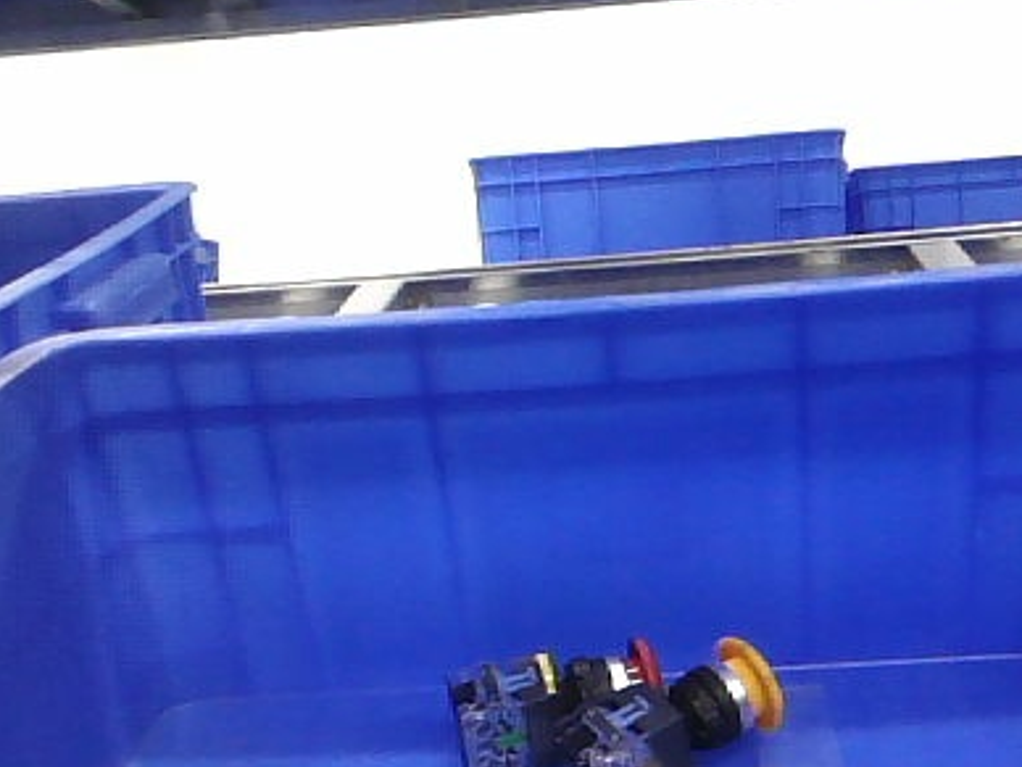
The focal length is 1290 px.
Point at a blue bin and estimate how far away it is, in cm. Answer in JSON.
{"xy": [770, 188], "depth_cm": 152.2}
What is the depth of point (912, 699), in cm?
51.2
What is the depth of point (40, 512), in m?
0.461
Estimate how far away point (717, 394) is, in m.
0.484
